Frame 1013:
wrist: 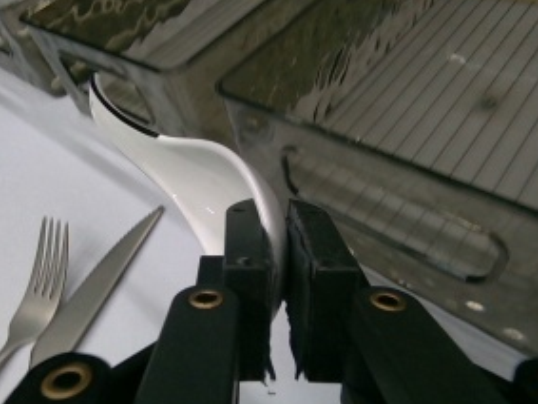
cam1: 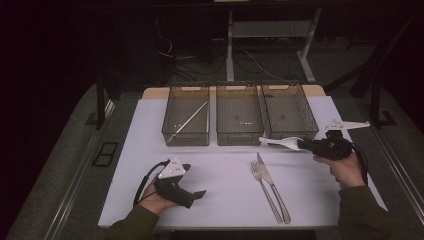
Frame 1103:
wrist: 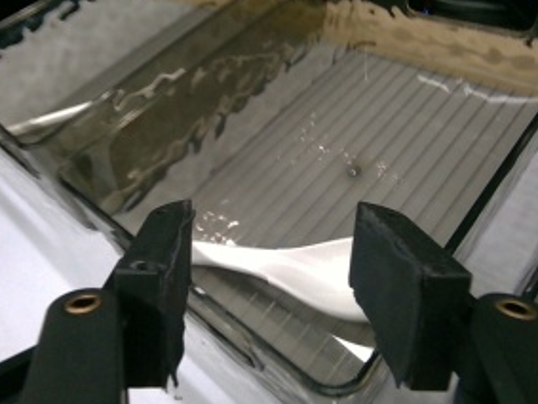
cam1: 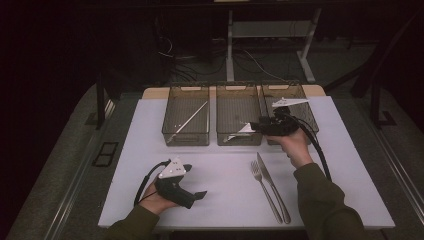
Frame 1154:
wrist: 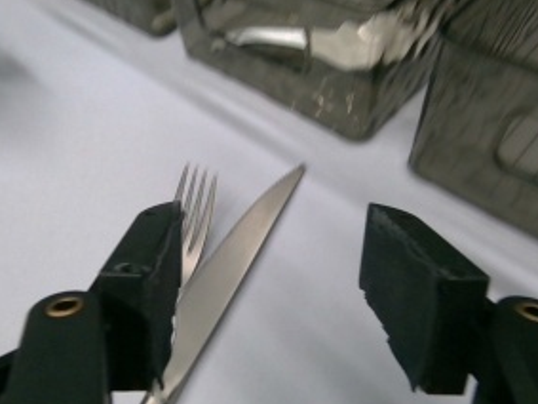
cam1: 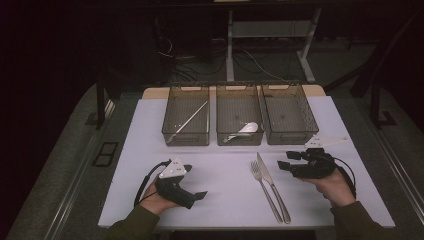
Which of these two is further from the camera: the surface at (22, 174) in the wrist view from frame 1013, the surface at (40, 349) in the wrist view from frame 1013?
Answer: The surface at (22, 174) in the wrist view from frame 1013 sits farther back.
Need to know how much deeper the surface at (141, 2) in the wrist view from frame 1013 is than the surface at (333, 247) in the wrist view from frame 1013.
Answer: The gap is 0.256 meters.
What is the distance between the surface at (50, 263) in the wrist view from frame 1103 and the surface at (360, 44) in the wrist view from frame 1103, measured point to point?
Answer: My estimate is 0.276 meters.
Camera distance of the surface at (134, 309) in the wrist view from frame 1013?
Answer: About 0.196 meters.
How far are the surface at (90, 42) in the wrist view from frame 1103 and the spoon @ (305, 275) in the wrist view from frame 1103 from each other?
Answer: 0.286 meters or so.
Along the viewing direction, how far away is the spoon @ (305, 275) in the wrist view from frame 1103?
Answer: About 0.204 meters.
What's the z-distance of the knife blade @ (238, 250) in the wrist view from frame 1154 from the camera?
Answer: Close to 0.194 meters.
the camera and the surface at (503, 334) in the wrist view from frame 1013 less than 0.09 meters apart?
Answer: nope
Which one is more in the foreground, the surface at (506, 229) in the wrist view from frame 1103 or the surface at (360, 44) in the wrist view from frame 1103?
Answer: The surface at (506, 229) in the wrist view from frame 1103 is closest.
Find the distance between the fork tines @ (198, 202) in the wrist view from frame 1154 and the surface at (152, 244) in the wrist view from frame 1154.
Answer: I get 0.132 meters.
